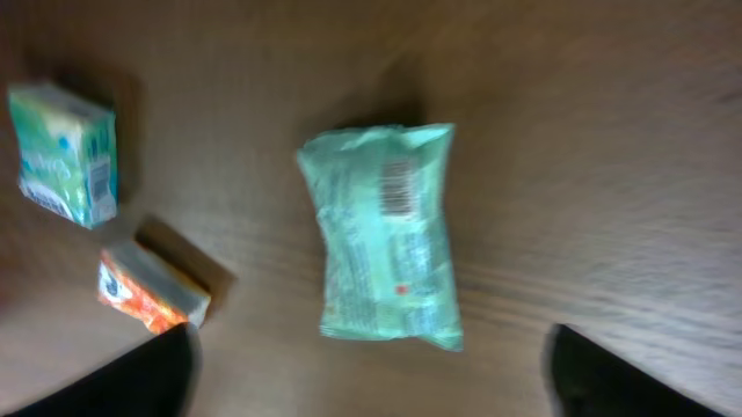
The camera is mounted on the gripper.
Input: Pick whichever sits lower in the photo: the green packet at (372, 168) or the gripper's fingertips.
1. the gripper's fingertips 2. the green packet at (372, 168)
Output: 1. the gripper's fingertips
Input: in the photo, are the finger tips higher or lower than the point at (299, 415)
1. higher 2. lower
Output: 1. higher
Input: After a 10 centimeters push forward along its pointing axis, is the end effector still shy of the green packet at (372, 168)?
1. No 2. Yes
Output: 1. No
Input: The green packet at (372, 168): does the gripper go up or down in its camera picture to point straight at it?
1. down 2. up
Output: 2. up
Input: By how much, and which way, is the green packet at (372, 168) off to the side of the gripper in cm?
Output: right: 0.2 centimeters
